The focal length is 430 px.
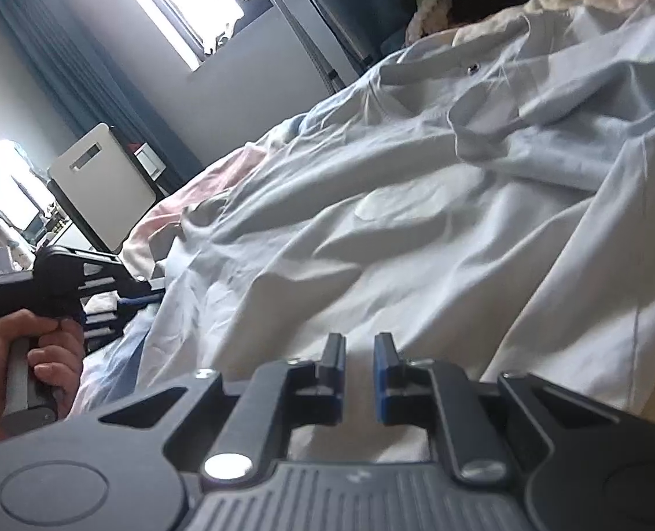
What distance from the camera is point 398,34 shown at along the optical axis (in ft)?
4.142

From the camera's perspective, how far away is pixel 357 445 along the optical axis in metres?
0.167

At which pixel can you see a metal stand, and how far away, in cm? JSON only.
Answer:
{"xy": [288, 18], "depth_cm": 115.8}

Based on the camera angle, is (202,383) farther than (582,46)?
No

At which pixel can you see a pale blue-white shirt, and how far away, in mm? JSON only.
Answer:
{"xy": [424, 227], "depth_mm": 250}

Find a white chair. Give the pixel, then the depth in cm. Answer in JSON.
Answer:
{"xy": [100, 185], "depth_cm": 123.0}

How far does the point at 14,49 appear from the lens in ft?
5.259

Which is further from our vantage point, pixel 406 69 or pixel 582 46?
pixel 406 69

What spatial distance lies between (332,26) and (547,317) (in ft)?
4.091

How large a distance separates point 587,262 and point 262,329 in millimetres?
184

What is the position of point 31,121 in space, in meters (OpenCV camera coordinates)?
(-1.505, -0.692, 1.710)

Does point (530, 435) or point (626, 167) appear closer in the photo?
point (530, 435)

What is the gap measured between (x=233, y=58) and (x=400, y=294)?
67.91 inches

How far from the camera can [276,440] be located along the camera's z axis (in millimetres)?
67

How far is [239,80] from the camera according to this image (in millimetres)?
1697

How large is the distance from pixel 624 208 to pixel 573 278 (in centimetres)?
3.6

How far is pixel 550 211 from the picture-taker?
0.188 meters

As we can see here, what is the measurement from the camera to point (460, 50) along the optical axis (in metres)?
0.411

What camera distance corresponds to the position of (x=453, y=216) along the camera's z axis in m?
0.241

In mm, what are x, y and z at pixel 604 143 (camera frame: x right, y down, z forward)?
(149, -65, 192)
